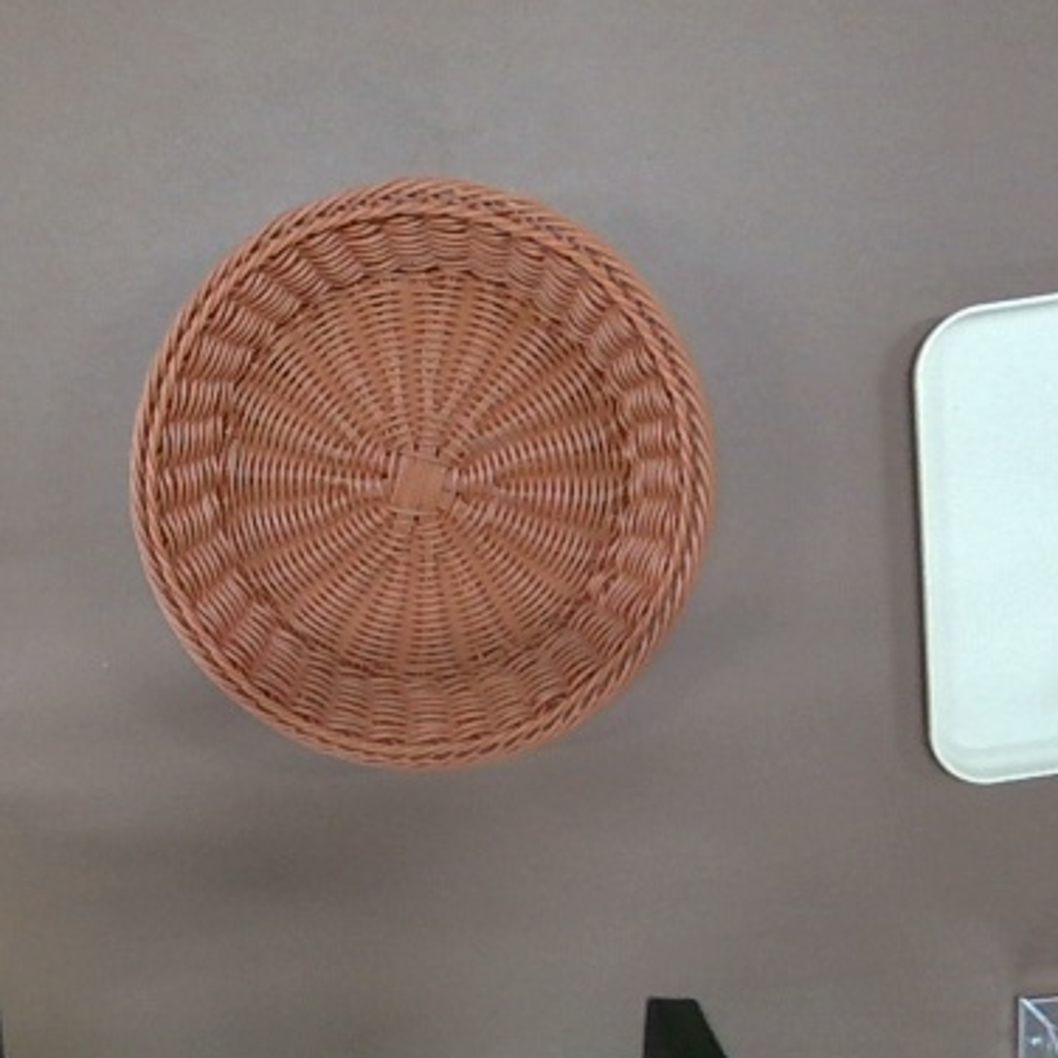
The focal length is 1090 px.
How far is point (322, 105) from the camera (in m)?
0.56
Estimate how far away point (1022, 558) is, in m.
0.60
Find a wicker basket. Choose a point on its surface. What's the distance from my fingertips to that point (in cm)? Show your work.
Where the fingertips would meet: pixel (331, 1014), depth ≈ 16.3 cm
Wicker basket: pixel (426, 426), depth ≈ 58.0 cm
Ahead = object depth − fingertip depth = 58.0 − 16.3 = 41.7 cm
Right of the fingertips ≈ 1.9 cm
Down from the fingertips ≈ -17.9 cm
Total distance = √(ahead² + right² + down²) = √(41.7² + 1.9² + (-17.9)²) = 45.4 cm
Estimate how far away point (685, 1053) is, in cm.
12.9
